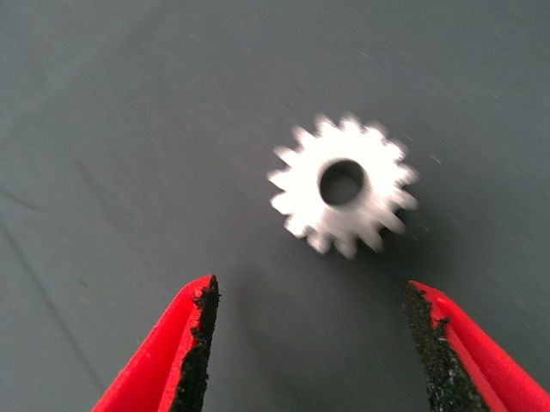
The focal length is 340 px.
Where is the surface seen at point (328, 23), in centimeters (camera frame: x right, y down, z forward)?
(1.9, -7.3, 13.0)

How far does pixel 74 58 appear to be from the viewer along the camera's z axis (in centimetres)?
14.6

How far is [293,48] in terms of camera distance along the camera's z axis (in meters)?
0.131

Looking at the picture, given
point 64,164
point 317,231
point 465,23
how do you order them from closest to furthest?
point 317,231
point 465,23
point 64,164

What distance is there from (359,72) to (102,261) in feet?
0.417

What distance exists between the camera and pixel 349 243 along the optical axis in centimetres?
10.0

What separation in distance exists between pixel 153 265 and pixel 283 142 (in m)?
0.071

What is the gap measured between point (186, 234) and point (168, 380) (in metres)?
0.074

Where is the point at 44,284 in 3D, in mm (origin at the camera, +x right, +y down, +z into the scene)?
(-100, 32, 140)

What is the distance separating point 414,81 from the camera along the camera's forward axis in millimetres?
123

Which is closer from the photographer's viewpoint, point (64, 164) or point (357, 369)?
point (357, 369)

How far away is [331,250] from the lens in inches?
4.86

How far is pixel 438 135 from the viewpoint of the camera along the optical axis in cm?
12.1

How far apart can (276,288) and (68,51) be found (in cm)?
13.8

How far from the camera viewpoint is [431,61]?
0.123m

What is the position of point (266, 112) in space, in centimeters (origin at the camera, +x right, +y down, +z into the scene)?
(-0.5, -3.8, 13.1)

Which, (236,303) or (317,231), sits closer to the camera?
(317,231)

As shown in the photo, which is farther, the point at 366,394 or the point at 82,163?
the point at 82,163

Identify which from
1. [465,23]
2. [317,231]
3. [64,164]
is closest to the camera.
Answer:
[317,231]

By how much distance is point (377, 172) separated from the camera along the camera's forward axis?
0.332 feet

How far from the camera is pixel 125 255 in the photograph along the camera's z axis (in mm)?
135

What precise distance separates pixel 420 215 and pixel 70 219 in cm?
14.1

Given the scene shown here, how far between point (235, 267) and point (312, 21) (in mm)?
102
